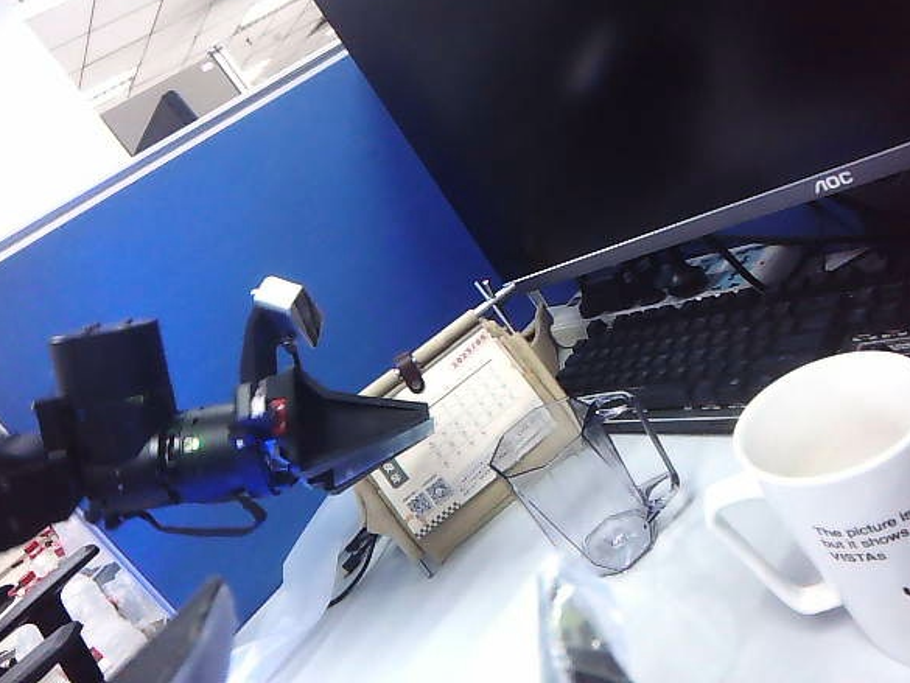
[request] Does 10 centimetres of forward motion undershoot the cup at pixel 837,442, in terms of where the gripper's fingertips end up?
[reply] yes
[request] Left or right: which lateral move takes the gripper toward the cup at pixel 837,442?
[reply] right
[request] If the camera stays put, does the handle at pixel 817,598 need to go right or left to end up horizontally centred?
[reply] left
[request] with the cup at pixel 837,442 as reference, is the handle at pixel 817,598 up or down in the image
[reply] down
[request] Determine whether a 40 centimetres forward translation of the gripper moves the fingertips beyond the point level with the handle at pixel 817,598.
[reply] yes
